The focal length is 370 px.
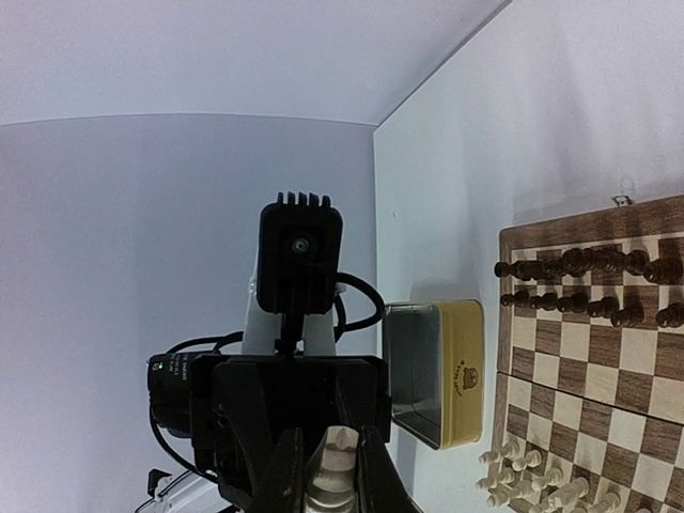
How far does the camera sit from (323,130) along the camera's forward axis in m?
0.754

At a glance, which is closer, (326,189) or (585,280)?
(585,280)

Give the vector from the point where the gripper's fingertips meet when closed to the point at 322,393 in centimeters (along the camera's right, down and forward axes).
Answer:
(-0.5, 1.3, 7.4)

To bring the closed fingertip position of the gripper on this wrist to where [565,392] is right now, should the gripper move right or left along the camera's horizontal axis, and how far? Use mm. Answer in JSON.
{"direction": "right", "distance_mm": 191}

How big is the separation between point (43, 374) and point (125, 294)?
0.270 meters

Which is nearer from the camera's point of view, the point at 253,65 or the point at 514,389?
the point at 514,389

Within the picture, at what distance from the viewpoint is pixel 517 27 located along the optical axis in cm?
31.5

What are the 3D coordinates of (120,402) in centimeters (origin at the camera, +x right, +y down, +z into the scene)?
(-42.9, 29.2, 61.3)

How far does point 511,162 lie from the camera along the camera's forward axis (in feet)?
1.164

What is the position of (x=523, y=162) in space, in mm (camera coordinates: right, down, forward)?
(194, -97, 337)

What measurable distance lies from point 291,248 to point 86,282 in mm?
653

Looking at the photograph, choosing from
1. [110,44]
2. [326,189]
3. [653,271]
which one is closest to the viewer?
[653,271]

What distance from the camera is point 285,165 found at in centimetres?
73.0

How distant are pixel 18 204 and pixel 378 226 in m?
0.780

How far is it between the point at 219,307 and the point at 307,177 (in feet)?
1.023

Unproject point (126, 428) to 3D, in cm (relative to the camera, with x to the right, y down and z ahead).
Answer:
(-42.2, 34.8, 61.1)

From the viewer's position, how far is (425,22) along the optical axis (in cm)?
41.6

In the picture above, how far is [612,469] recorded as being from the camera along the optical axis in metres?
0.186

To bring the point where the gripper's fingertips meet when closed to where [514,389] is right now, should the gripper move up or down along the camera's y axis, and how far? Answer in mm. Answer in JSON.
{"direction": "down", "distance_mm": 76}

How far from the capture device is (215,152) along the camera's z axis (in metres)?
0.695

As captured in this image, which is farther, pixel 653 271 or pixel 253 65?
pixel 253 65

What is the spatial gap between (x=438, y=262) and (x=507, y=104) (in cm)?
24.1

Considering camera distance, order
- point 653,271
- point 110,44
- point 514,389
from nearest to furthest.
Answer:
point 653,271
point 514,389
point 110,44

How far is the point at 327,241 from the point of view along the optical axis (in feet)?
0.543

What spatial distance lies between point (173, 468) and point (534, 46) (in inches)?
35.78

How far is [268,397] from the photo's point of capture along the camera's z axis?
0.533ft

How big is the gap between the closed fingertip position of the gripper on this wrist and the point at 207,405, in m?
0.104
